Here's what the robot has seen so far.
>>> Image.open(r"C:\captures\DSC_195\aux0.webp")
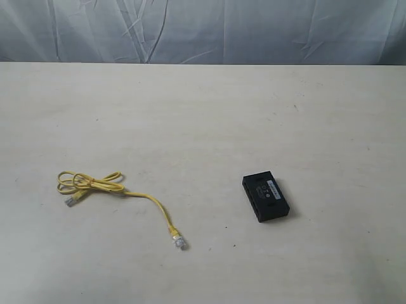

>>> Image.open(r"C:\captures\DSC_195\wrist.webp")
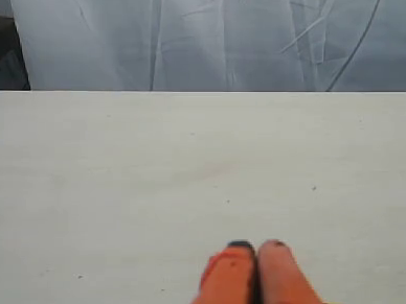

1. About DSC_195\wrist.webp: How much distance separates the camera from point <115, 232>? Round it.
45 cm
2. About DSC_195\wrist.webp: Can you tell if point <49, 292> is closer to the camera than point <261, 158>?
yes
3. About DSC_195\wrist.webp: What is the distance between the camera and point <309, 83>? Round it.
83 cm
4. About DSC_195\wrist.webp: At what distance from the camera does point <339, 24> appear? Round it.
78 cm
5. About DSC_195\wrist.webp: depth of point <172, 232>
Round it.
44 cm
